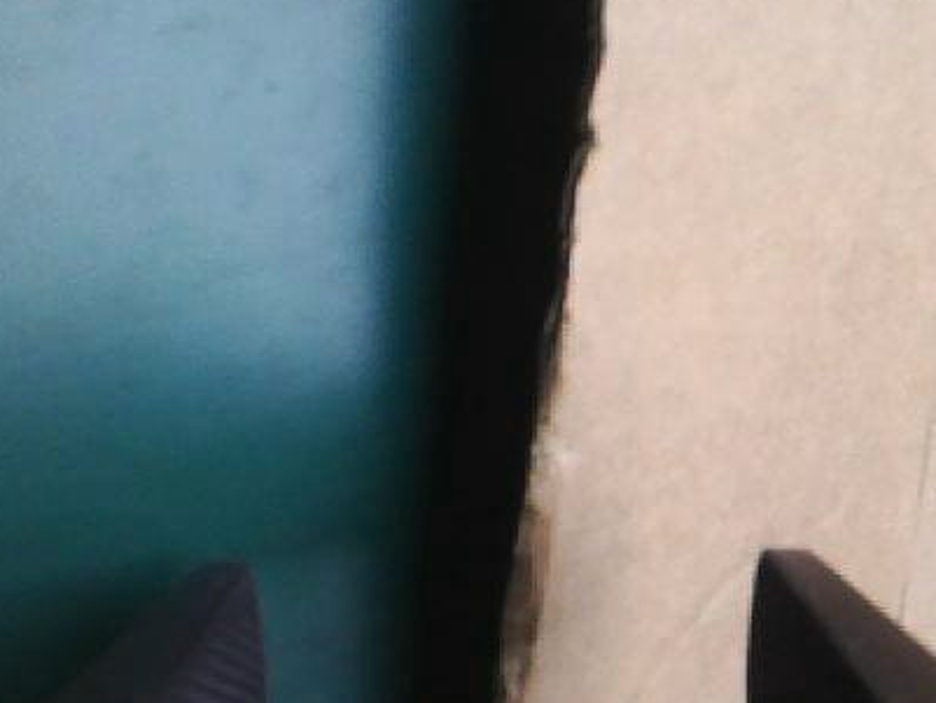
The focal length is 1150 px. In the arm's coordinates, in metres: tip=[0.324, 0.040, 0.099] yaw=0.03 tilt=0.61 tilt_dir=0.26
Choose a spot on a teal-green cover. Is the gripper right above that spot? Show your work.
Teal-green cover: at (103, 92)
Going straight down, the gripper lands at: (414, 575)
Error right in the picture ≈ -0.030 m
Error up in the picture ≈ 0.057 m
Picture right, in the arm's axes = (cos(yaw), sin(yaw)) = (cos(0.03), sin(0.03)) = (1.000, 0.030)
Picture up, in the arm's axes = (-sin(yaw), cos(yaw)) = (-0.030, 1.000)
Move = error right × picture right + error up × picture up = -0.030 × (1.000, 0.030) + 0.057 × (-0.030, 1.000) = (-0.032, 0.056) m
Target = tip + move = (0.324, 0.040) + (-0.032, 0.056) = (0.292, 0.096) m
Distance to move = √((-0.032)² + 0.056²) = 0.064 m
Lined up (within 0.02 m)? 0.064 ≥ 0.02, so no
